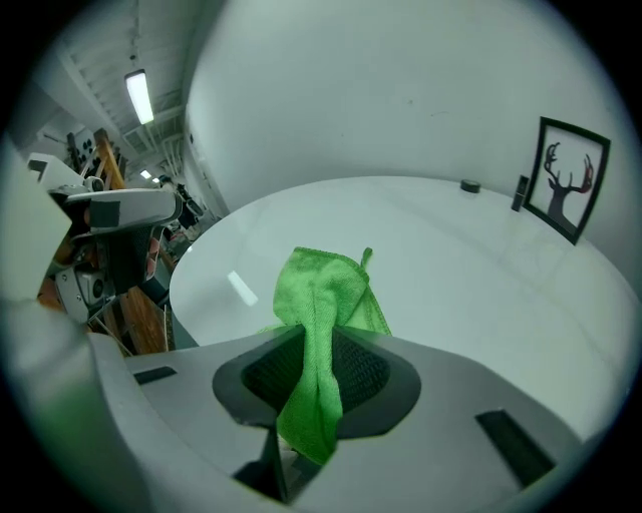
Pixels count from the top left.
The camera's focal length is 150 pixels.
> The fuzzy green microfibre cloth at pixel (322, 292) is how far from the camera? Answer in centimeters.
Approx. 11 cm
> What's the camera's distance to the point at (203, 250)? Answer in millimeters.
Approx. 348 mm
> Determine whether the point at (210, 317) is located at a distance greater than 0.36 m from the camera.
No
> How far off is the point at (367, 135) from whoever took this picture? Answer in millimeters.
Approx. 403 mm
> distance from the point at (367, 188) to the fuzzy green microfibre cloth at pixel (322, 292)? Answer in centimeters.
Approx. 35 cm
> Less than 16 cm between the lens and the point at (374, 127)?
No
